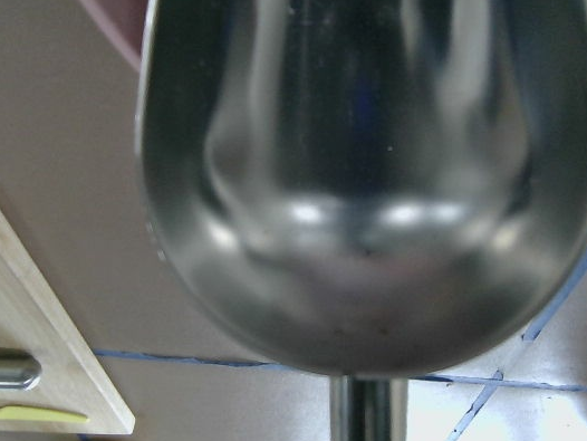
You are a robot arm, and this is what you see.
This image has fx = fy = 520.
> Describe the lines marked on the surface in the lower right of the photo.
Thin blue lines run across the pale surface and cross each other.
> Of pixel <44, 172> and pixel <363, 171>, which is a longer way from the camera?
pixel <44, 172>
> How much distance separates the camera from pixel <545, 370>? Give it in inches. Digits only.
16.3
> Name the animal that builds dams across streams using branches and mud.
Beavers build dams across streams using branches and mud.
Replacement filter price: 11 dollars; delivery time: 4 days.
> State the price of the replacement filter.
The replacement filter costs 11 dollars.
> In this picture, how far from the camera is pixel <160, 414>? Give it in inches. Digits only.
20.9
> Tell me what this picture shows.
A shiny metal scoop-like object fills much of the view above a surface with blue lines, with part of a light wooden board at the lower left.
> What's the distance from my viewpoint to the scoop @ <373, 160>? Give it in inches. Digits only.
4.8
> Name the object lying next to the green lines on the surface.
The lines are blue, not green.
